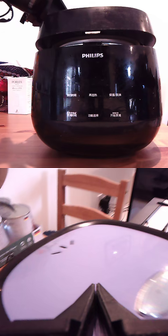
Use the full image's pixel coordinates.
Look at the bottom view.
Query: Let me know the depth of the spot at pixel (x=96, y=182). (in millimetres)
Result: The spot at pixel (x=96, y=182) lies at roughly 644 mm from the camera.
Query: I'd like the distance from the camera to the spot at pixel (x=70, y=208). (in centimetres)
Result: The spot at pixel (x=70, y=208) appears at a camera distance of 76.1 cm.
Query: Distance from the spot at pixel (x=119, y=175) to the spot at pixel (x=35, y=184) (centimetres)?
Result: The segment joining the spot at pixel (x=35, y=184) and the spot at pixel (x=119, y=175) has a length of 85.4 cm.
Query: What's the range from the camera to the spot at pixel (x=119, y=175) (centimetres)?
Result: The distance from the camera to the spot at pixel (x=119, y=175) is 130.8 cm.
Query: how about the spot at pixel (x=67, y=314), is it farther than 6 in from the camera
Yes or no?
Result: no
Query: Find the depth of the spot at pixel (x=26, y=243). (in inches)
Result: The distance between the lens and the spot at pixel (x=26, y=243) is 20.6 in.
